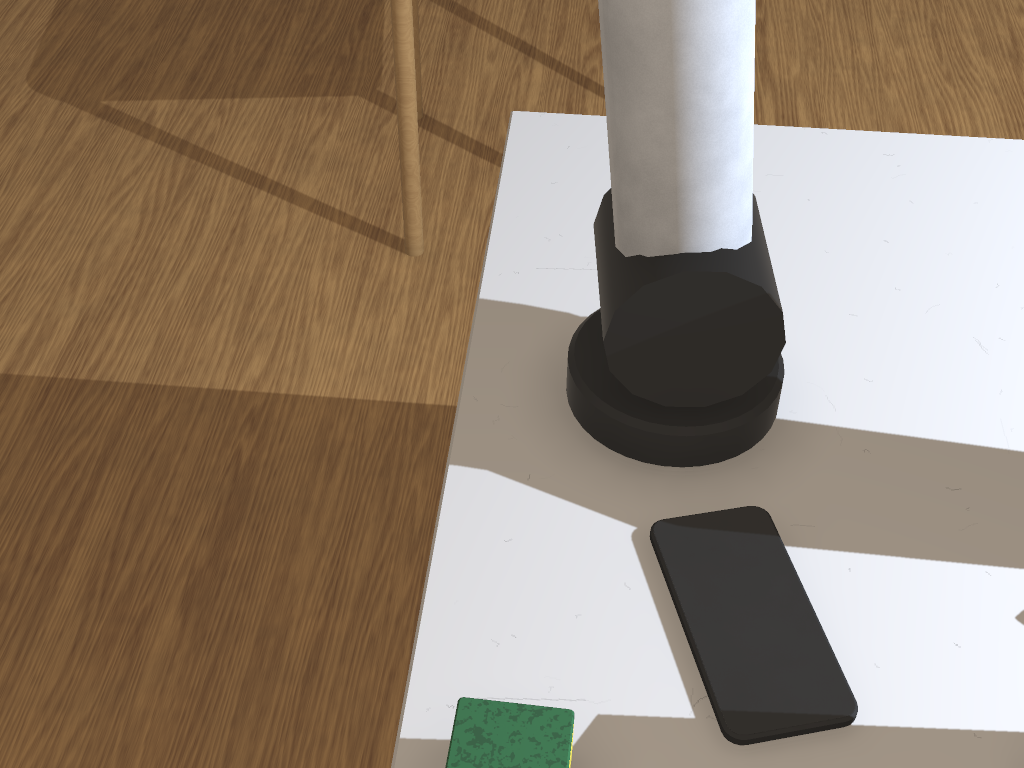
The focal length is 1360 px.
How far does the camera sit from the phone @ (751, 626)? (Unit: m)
0.739 m
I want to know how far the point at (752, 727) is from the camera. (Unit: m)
0.692 m
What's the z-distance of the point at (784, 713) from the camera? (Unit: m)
0.699 m
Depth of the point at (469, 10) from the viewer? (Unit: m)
2.594 m
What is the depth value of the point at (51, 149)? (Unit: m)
2.233 m
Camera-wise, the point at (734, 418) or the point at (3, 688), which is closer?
The point at (734, 418)
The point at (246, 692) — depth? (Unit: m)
1.461 m
